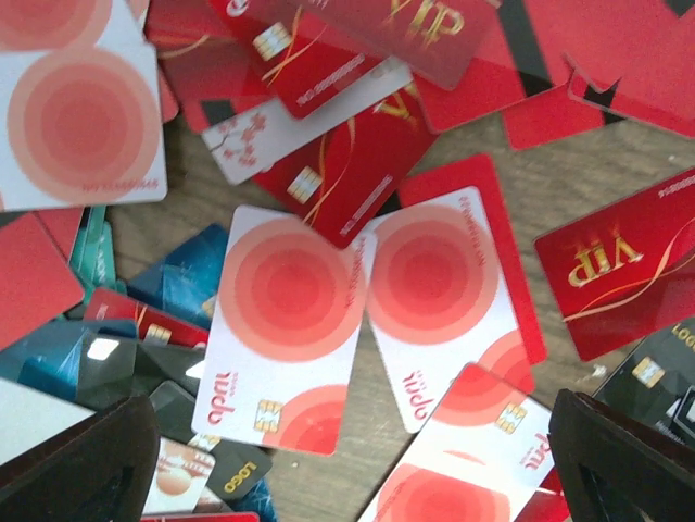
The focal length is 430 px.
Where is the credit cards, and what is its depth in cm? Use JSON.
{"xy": [288, 327], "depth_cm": 16.0}
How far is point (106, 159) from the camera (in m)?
0.150
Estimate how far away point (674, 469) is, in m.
0.061
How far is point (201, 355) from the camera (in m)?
0.157
